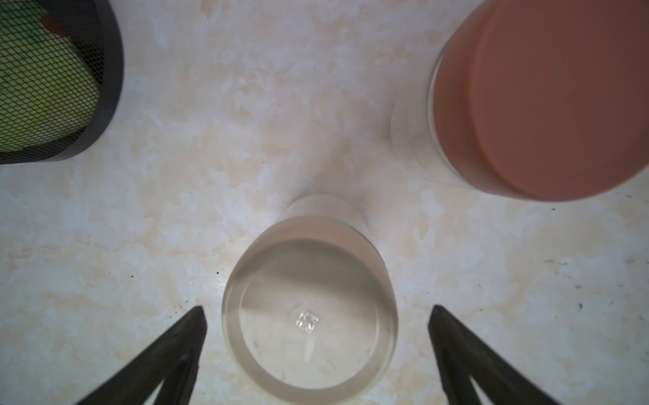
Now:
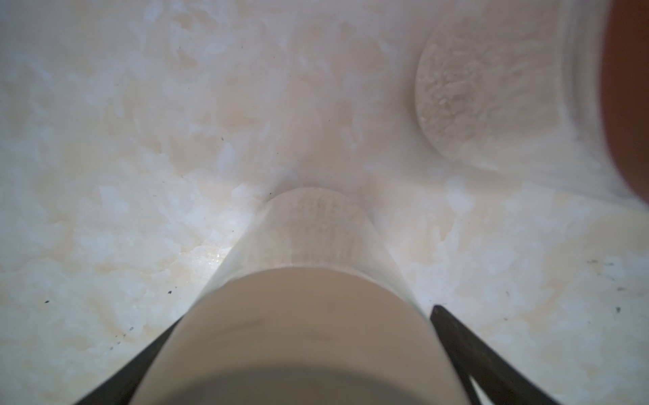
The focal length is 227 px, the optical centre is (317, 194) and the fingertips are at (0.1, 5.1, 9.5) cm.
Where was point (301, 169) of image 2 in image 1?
[315, 183]
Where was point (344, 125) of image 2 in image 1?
[345, 153]
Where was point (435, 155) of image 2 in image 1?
[411, 173]
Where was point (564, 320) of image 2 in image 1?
[533, 313]
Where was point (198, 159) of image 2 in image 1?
[246, 175]
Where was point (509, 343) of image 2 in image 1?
[487, 332]
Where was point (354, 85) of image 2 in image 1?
[352, 127]
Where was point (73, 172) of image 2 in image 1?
[165, 183]
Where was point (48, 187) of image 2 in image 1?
[147, 193]
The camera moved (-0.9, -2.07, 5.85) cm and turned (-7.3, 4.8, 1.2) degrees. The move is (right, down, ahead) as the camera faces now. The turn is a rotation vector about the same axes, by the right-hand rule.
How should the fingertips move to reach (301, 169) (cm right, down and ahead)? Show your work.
Match in image 1: (315, 183)
Lens distortion: small, but non-square pixels can throw off triangulation
Depth by eye: about 14.4 cm
Right of the camera = (x - centre x) * depth / focal length = (301 - 317) * 14.4 / 227 = -1.0 cm
Down from the camera = (y - centre y) * depth / focal length = (169 - 194) * 14.4 / 227 = -1.6 cm
Offset = (right, down, depth) - fingertips = (-1.0, -1.6, 14.4) - (0.1, 5.1, 9.5) = (-1.1, -6.7, 4.9) cm
Between the fingers? no
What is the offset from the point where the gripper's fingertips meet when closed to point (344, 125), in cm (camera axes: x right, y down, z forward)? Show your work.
Match in image 1: (345, 153)
Lens distortion: small
Without the rotation = (345, 153) rotated by (7.3, -4.8, -1.2) degrees = (325, 122)
Parallax in x = 325 - 344 = -19 px
Pixels from centre = 325 - 317 = 8 px
Depth = (focal length * move right - pixels from centre * move ahead) / parallax = (227 * (-0.9) - 8 * 5.85) / (-19) = (-204.3 - 46.8) / (-19) = -251.1 / (-19) = 13.2 cm
Right of the camera: about 1.6 cm
Down from the camera: about -3.8 cm
Offset = (right, down, depth) - fingertips = (1.6, -3.8, 13.2) - (0.1, 5.1, 9.5) = (1.5, -8.9, 3.7) cm
Between the fingers? no
